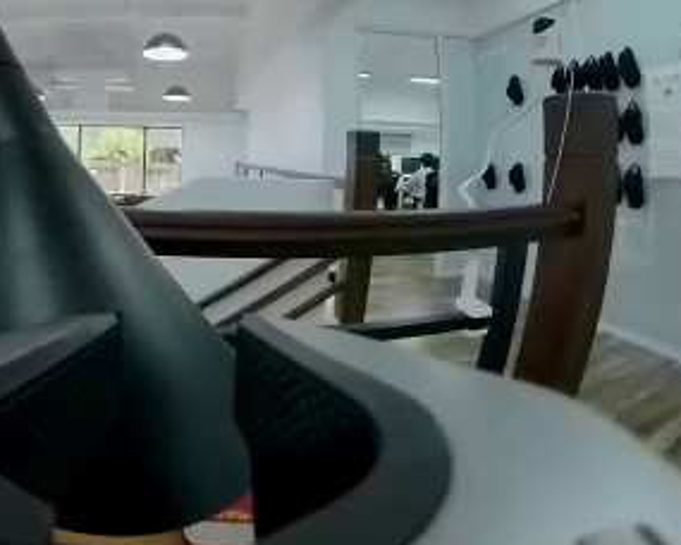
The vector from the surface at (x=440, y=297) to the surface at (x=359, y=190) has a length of 1.77 metres.
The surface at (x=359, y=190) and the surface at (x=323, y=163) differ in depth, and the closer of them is the surface at (x=359, y=190).
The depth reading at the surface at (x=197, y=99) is 5.97 metres.
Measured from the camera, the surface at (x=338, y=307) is 2.60 metres away.
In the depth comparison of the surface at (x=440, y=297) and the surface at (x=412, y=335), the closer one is the surface at (x=412, y=335).
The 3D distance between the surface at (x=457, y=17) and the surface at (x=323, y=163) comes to 2.11 metres.
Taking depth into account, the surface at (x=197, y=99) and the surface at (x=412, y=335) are 6.68 metres apart.
